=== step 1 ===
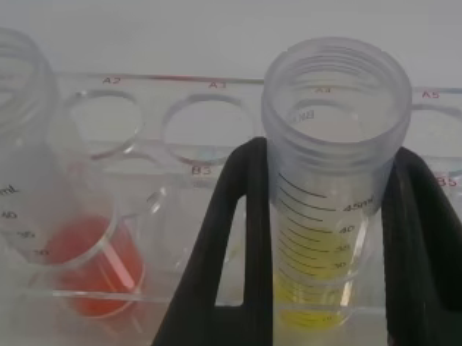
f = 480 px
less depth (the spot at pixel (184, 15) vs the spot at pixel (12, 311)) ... the spot at pixel (12, 311)
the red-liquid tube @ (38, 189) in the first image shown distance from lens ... 10.8 centimetres
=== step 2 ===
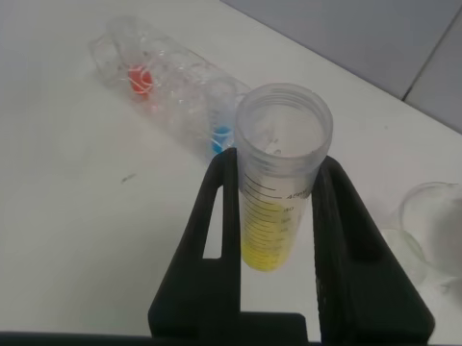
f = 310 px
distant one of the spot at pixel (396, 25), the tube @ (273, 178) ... the spot at pixel (396, 25)
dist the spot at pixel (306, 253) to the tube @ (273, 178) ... 25.5 centimetres
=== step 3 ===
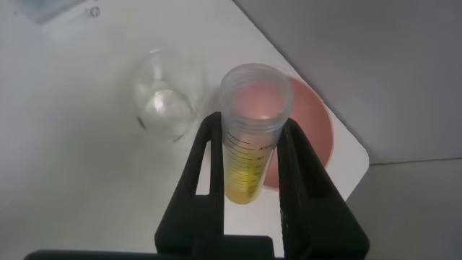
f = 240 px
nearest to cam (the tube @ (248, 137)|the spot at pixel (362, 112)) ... the tube @ (248, 137)
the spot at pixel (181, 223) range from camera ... 7.2 centimetres
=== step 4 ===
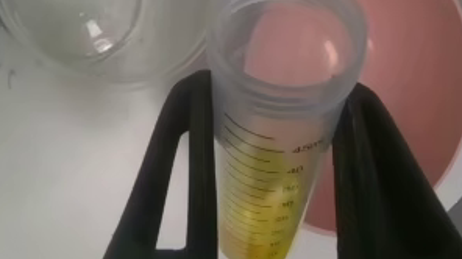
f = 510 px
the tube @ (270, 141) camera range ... 11.4 centimetres
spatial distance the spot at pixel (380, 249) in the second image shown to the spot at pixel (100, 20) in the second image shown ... 60.0 centimetres
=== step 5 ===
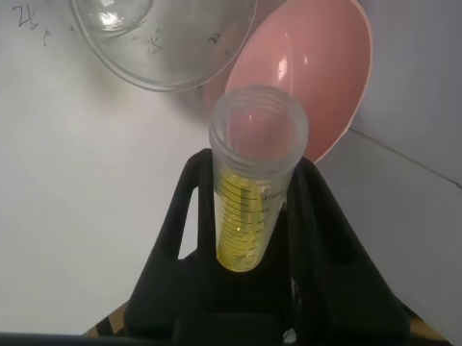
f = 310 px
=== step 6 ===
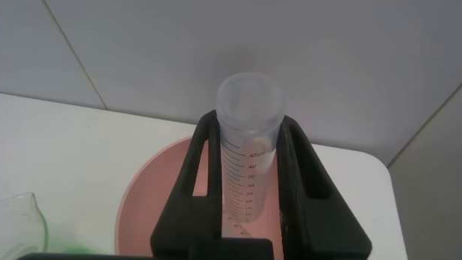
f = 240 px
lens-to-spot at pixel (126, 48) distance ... 26.5 centimetres
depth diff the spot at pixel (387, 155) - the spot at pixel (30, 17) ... 4.7 centimetres
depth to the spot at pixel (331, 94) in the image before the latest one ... 29.5 centimetres
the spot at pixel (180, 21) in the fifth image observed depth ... 23.1 centimetres
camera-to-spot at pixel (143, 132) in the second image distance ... 42.3 centimetres
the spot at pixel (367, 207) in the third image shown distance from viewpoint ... 42.4 centimetres
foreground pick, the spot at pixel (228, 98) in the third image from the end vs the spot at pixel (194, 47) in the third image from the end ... the spot at pixel (228, 98) in the third image from the end
